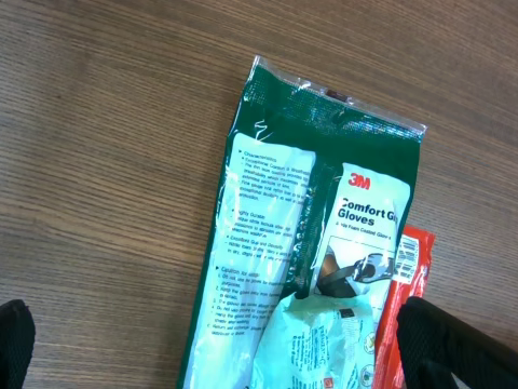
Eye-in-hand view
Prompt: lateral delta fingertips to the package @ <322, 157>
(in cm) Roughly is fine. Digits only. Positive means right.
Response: 6

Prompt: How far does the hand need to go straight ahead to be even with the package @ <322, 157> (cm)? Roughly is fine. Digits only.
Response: 13

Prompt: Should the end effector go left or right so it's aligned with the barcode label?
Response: right

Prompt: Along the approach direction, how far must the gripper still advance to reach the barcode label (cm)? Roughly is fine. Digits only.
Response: 13

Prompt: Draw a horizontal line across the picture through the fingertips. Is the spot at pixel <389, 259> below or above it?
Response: above

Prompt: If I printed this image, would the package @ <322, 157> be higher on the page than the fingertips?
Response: yes

